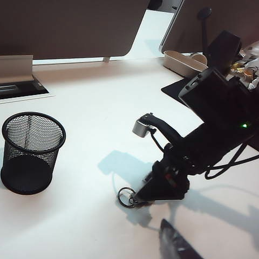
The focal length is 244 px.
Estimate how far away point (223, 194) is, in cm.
50.9
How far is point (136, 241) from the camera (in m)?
0.373
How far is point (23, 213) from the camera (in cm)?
35.8
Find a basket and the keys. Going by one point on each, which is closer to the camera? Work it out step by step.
Basket: at (32, 152), depth: about 32.6 cm
Keys: at (127, 197), depth: about 43.4 cm
Comparison: 32.6 < 43.4
Closer: basket
